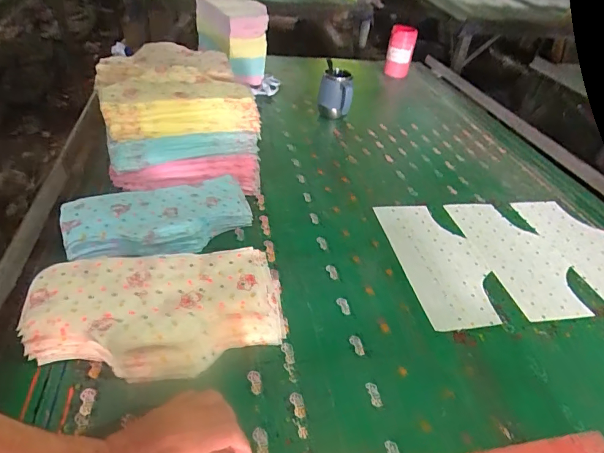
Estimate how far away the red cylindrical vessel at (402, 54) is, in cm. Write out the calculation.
Endpoints: (406, 25), (394, 78)
Physical size ≈ 21.7 cm
Size in the image = √((406 - 394)² + (78 - 25)²) = 54 px
Focal length ≈ 410 px
Distance = focal length · physical size / size in the image = 410 · 21.7 / 54 = 164.8 cm
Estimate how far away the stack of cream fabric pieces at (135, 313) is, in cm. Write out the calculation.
Endpoints: (16, 327), (280, 308)
Physical size ≈ 36.4 cm
Size in the image = √((280 - 16)² + (327 - 308)²) = 265 px
Distance = focal length · physical size / size in the image = 410 · 36.4 / 265 = 56.3 cm
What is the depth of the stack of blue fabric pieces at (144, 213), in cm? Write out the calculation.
Endpoints: (62, 237), (251, 208)
Physical size ≈ 34.4 cm
Size in the image = √((251 - 62)² + (237 - 208)²) = 191 px
Distance = focal length · physical size / size in the image = 410 · 34.4 / 191 = 73.8 cm
